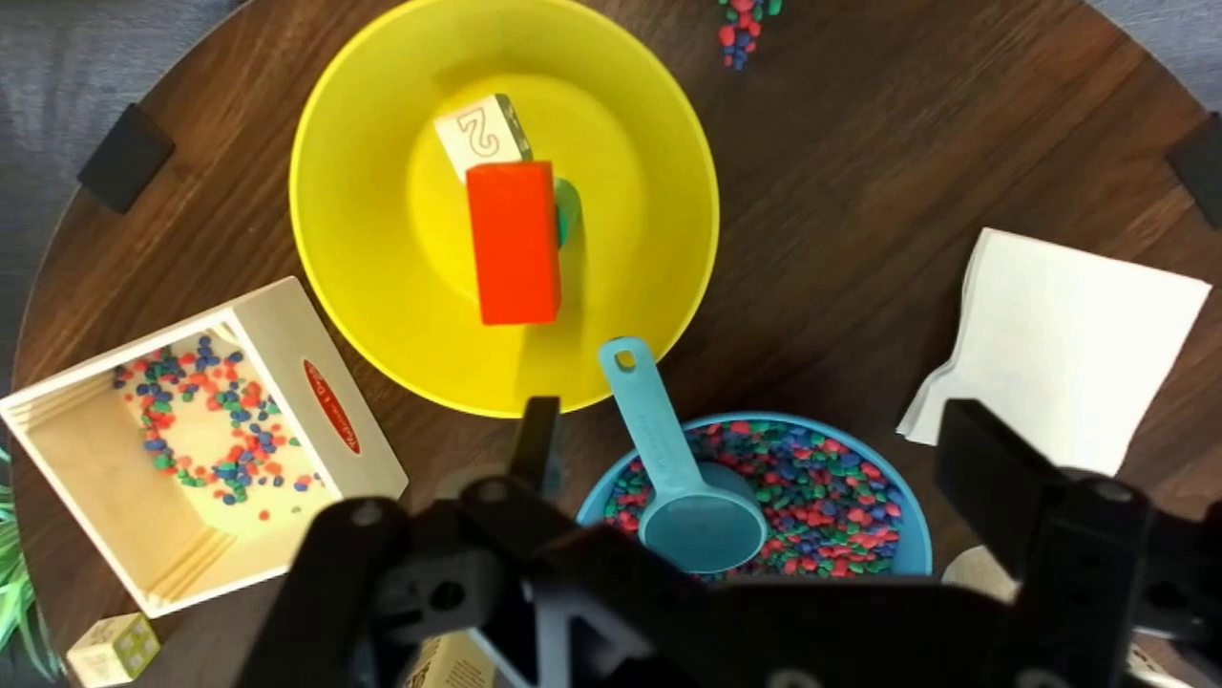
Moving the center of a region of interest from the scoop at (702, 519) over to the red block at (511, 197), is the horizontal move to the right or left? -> Left.
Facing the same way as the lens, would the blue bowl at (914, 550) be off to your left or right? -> Right.
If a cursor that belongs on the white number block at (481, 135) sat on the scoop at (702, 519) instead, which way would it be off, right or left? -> Right.
